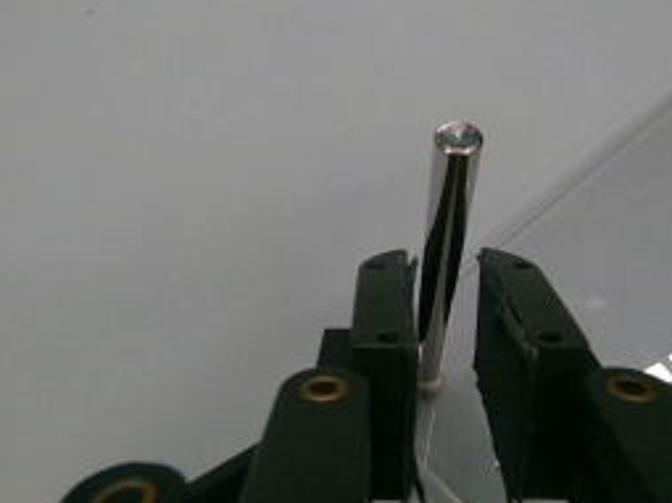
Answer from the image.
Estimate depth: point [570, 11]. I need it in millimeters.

Around 216 mm.

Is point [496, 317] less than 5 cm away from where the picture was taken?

No.

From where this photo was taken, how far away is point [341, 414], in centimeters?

It's roughly 6.6 cm from the lens.

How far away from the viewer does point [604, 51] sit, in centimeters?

Approximately 19.9 cm.

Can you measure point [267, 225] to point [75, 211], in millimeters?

The distance is about 54 mm.

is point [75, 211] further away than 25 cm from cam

No.

